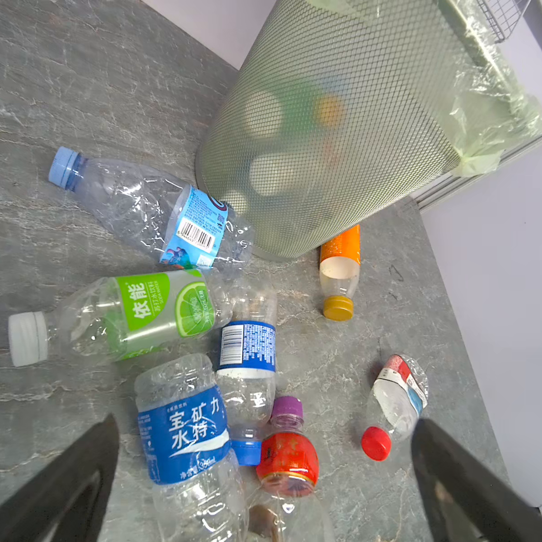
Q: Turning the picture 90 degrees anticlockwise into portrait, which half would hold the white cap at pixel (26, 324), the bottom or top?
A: bottom
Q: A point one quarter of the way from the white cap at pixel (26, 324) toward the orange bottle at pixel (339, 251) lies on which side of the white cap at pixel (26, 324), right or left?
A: right
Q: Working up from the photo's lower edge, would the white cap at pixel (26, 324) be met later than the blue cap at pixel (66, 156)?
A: no
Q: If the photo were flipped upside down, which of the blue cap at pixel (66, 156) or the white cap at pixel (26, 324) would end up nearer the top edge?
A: the white cap
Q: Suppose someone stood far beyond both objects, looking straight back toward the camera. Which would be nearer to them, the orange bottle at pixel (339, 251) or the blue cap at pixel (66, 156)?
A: the orange bottle
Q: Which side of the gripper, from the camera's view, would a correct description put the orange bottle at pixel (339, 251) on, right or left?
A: right
